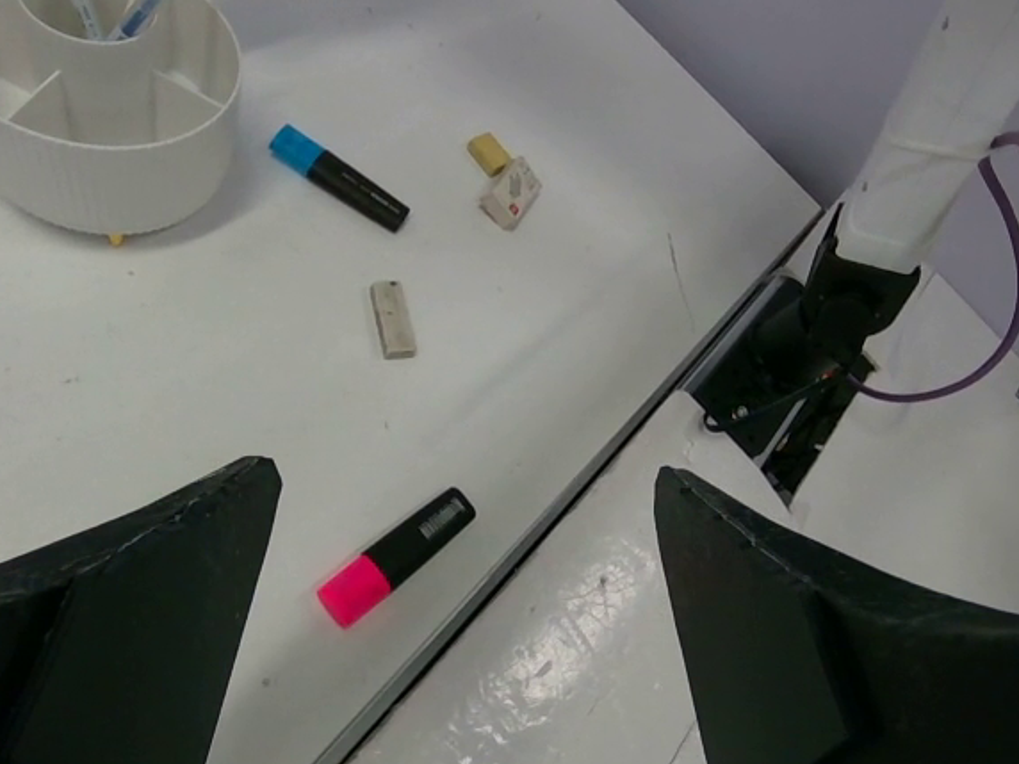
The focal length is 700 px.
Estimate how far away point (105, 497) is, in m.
0.363
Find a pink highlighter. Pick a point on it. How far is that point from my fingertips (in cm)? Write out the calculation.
Where the fingertips would meet: pixel (461, 476), depth ≈ 14.9 cm
Pink highlighter: pixel (366, 583), depth ≈ 38.0 cm
Forward = object depth - fingertip depth = 38.0 - 14.9 = 23.1 cm
Right of the fingertips ≈ -6.1 cm
Down from the fingertips ≈ 8.4 cm
Straight-line distance = sqrt(forward^2 + right^2 + down^2) = sqrt(23.1^2 + (-6.1)^2 + 8.4^2) = 25.3 cm
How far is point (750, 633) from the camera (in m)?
0.095
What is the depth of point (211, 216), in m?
0.454
